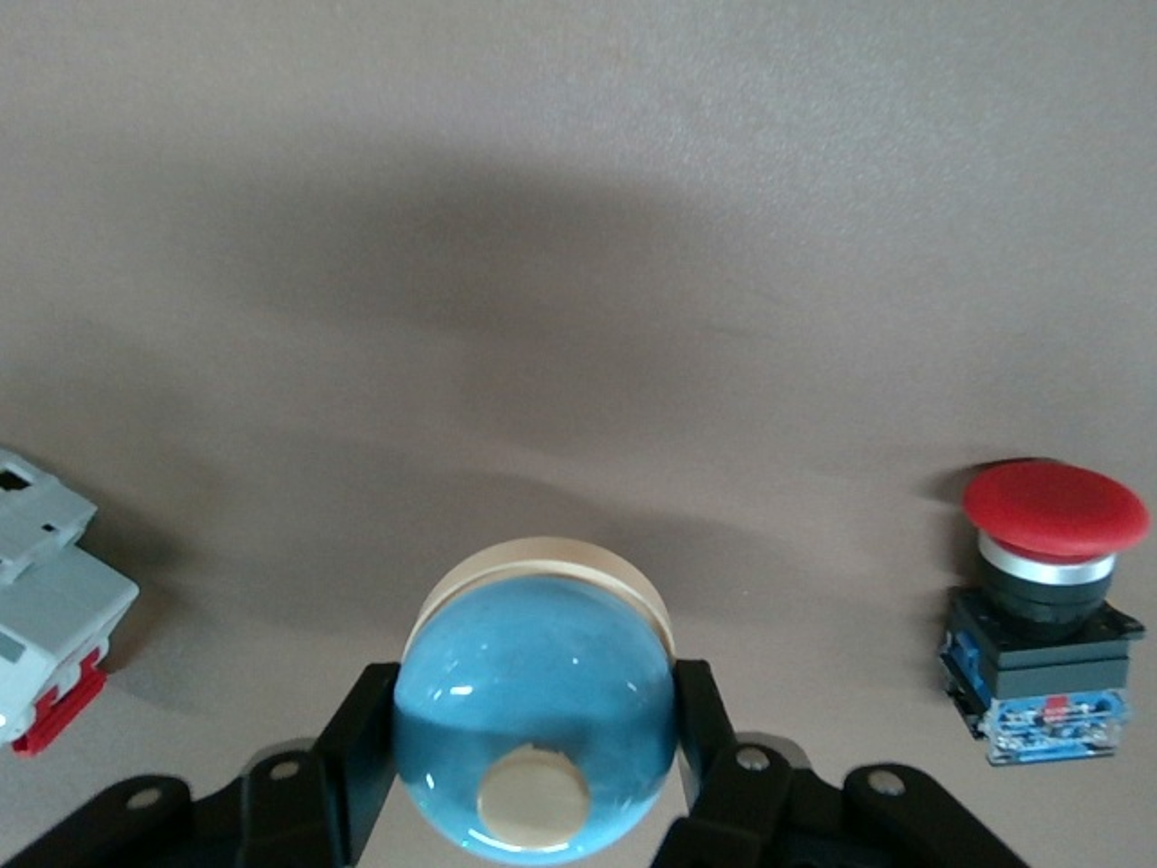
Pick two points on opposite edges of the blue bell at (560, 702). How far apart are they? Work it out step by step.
Physical size ~ 5.4 cm
Edge pixels: (395, 702), (675, 702)
Apparent size = 675 - 395 = 280 px
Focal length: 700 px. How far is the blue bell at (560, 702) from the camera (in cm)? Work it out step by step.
Distance = focal length * physical size / apparent size = 700 * 5.4 / 280 = 13.5 cm
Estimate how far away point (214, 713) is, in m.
0.226
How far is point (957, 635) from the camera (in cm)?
19.3
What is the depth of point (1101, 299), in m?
0.168
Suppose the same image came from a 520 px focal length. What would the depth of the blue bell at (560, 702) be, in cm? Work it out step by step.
Distance = focal length * physical size / apparent size = 520 * 5.4 / 280 = 10.0 cm
